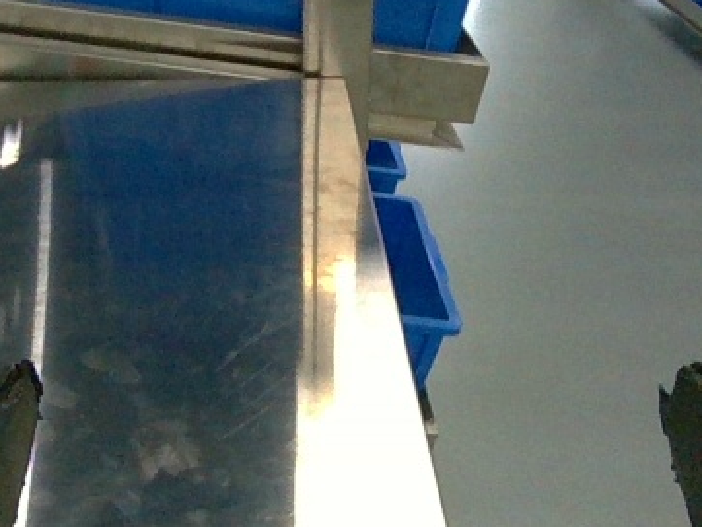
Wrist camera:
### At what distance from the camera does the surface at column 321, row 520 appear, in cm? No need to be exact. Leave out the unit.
34

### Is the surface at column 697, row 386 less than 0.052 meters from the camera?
no

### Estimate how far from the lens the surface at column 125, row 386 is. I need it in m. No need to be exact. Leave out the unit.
0.39

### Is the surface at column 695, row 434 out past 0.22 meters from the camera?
no

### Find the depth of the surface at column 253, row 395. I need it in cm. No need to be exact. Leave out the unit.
39

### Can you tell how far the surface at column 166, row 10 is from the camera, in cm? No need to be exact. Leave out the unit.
80

